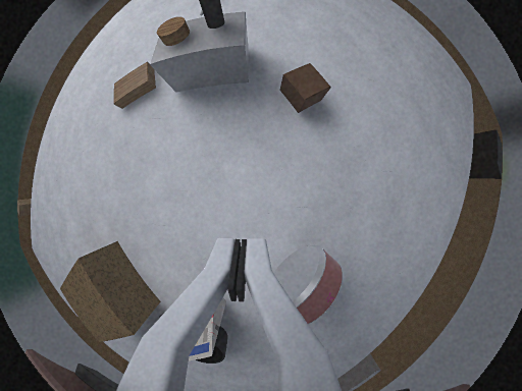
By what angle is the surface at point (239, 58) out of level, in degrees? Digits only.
90
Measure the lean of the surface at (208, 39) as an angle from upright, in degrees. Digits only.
90
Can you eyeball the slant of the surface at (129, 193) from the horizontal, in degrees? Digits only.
0
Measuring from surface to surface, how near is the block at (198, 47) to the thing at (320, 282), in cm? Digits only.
20
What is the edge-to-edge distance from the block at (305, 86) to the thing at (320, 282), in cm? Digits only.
15
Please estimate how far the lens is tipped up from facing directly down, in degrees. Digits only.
4
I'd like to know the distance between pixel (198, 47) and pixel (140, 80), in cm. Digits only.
11
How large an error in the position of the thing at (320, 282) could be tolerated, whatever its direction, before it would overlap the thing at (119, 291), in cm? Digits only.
16
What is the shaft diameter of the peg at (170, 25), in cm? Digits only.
3
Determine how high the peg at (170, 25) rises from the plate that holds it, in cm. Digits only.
2
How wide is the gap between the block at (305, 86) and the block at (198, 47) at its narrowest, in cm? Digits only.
4
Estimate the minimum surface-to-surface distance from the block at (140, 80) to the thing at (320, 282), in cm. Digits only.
28
